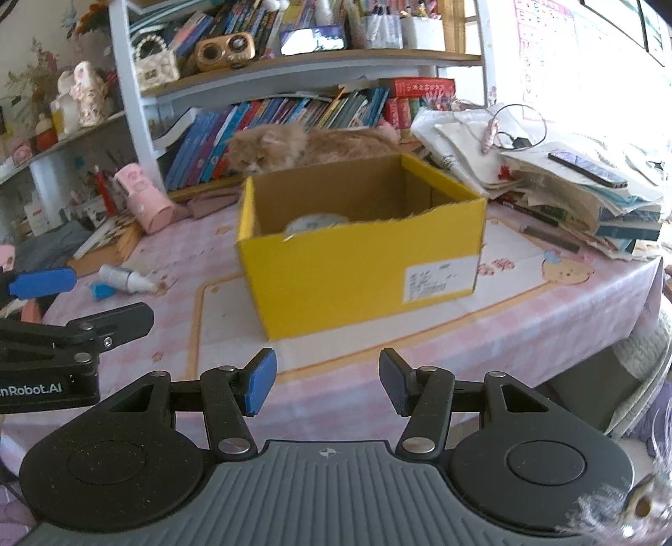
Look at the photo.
Measure how far pixel (121,173) and pixel (145,172) are from each other. Use centimetres. Just the number. 7.4
What's the camera's distance to the open yellow cardboard box at (361,269) in centimetres? Just the number. 28.2
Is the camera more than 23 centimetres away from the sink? not in the image
Give the pixel coordinates of the pink checked tablecloth. (525,332)
Find the small white bottle. Give the pixel, then the depth in centimetres. (126,279), 40.3 centimetres
is pixel (546,79) behind the white shipping label depth-wise yes
What's the z-distance of pixel (241,67) from the camera in centimetres? Just the number. 57.2
